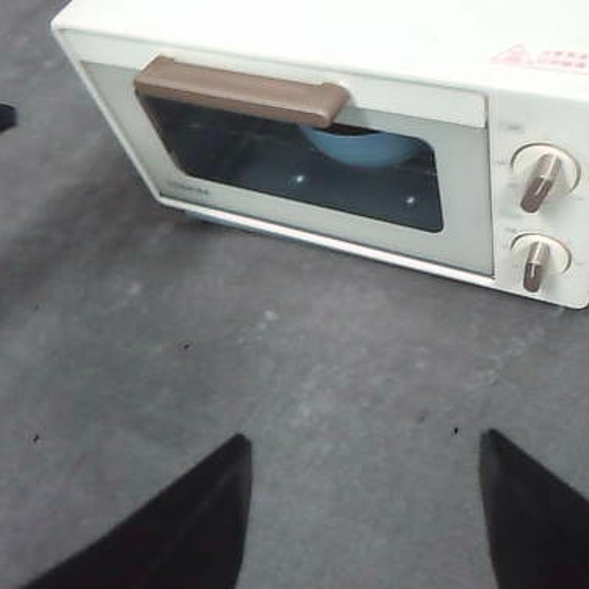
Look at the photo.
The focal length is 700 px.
**Question:** how far left-right is the beige bar handle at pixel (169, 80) relative to the hand
**Answer:** 11.4 centimetres to the left.

**Question:** How much more forward travel do the fingers need to be level with the beige bar handle?
**Answer:** 33.0 centimetres.

**Question:** Find the left/right offset of the blue bowl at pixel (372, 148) relative to the tips of the gripper.
**Answer:** 0.6 centimetres to the right.

**Question:** Tool tip moves 68 centimetres along its heading. Still short of the blue bowl afterwards?
**Answer:** No.

